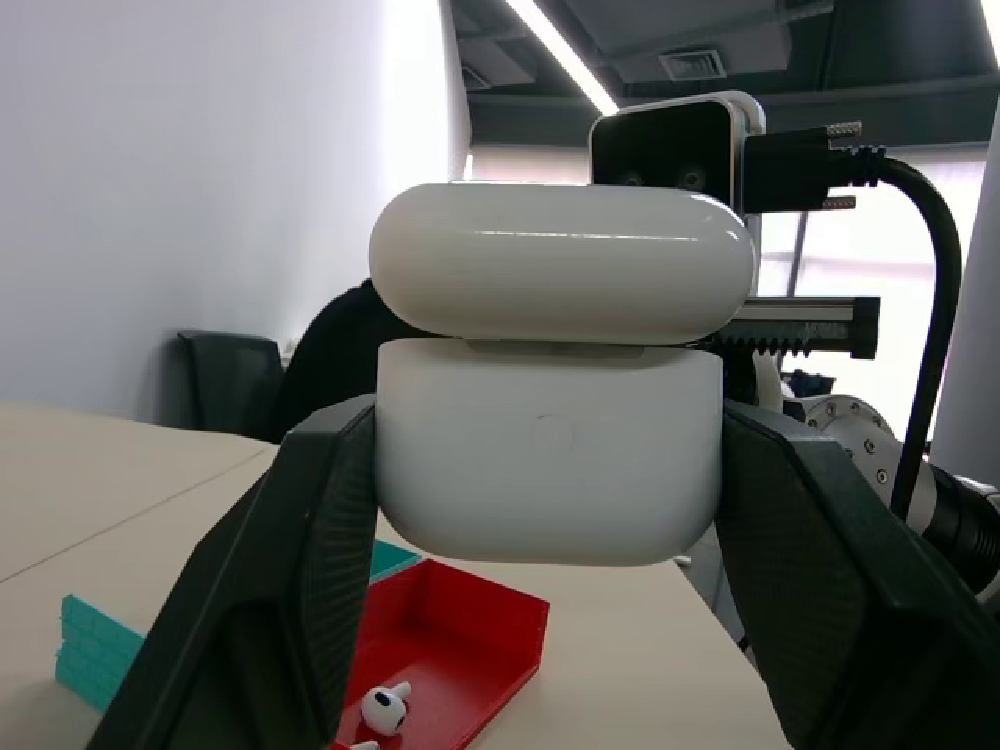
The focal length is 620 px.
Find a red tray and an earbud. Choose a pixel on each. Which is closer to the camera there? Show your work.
Red tray: at (449, 632), depth ≈ 36.9 cm
Earbud: at (383, 710), depth ≈ 25.8 cm
Compare the depths: 25.8 < 36.9
Closer: earbud
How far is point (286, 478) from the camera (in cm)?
7.2
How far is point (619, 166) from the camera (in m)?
0.189
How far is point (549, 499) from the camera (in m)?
0.085
